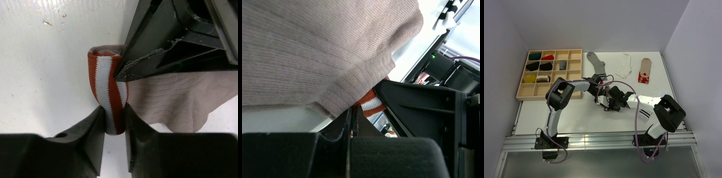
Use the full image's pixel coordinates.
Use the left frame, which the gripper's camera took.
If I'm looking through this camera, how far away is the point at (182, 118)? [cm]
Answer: 17.2
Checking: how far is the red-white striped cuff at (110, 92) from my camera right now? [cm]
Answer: 12.2
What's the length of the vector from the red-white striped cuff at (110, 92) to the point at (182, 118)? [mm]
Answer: 98
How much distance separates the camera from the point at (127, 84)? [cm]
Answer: 12.7
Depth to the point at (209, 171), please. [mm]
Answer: 29
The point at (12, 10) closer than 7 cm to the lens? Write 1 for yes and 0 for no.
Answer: 0
